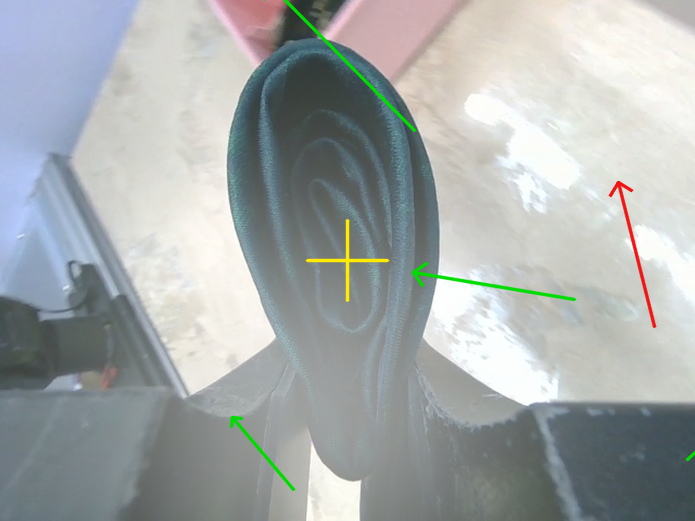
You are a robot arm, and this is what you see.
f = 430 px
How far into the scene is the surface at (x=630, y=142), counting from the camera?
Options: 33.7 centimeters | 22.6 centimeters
22.6 centimeters
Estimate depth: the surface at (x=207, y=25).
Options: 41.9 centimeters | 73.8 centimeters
41.9 centimeters
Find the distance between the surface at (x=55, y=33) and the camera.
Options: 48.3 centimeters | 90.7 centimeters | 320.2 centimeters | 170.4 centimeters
48.3 centimeters
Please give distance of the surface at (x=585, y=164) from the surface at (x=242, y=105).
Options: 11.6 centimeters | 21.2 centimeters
21.2 centimeters
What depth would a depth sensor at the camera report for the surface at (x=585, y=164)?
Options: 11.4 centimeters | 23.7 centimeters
23.7 centimeters
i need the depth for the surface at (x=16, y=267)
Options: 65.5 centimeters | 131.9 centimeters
65.5 centimeters
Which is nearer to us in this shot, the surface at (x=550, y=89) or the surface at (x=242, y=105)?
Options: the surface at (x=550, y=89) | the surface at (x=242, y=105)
the surface at (x=242, y=105)
